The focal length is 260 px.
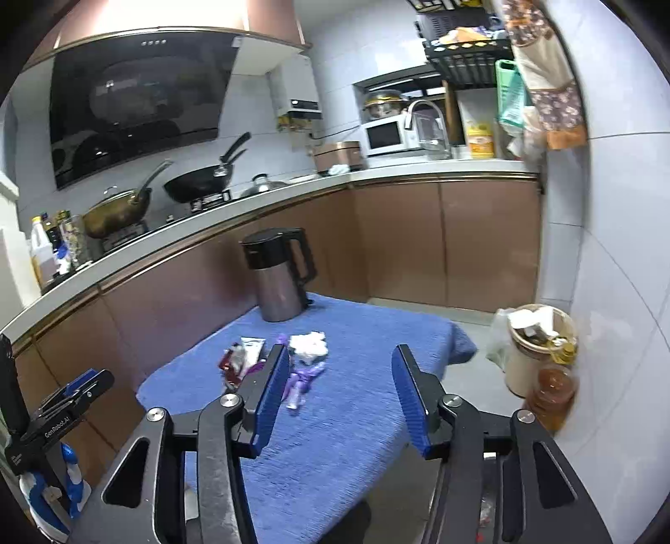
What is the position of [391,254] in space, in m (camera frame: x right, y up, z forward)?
(0.262, 0.151, 1.287)

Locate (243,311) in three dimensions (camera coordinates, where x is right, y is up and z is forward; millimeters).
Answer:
(-315, -90, 802)

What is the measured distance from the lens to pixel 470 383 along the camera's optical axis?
872 millimetres

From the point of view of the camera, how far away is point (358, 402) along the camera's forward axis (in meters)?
0.40

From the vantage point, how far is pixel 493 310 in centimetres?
108.5

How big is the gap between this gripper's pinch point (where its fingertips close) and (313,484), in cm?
27.5

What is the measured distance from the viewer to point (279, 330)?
664 mm

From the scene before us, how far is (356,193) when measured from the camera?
1.24 metres

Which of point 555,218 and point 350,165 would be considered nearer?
point 555,218

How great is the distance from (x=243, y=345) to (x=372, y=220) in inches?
37.20

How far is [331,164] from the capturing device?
1.51 m

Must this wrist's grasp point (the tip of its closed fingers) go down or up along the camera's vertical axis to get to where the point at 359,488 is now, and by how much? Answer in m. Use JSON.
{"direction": "down", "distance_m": 0.234}

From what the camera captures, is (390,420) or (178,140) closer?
(390,420)

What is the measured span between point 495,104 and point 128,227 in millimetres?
1841

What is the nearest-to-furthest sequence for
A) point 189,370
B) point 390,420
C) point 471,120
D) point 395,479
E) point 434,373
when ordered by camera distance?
point 390,420
point 434,373
point 189,370
point 395,479
point 471,120

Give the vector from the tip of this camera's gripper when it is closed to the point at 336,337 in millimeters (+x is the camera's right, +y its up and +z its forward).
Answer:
(-8, -86, 457)

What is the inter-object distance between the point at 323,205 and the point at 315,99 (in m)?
1.05

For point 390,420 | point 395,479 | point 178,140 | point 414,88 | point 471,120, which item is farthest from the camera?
point 414,88

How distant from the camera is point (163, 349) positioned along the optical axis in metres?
0.58

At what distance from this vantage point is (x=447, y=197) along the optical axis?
995 millimetres

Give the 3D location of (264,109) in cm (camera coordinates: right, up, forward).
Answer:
(-49.0, 112.4, 133.9)

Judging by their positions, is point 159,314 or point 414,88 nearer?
point 159,314

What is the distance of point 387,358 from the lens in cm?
48.7

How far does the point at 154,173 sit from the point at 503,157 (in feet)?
5.17

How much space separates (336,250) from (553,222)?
3.037ft

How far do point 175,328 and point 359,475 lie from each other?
1.982 ft

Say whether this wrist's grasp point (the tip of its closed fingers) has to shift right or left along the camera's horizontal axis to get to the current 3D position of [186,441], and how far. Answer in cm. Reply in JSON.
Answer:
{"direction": "left", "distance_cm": 5.1}
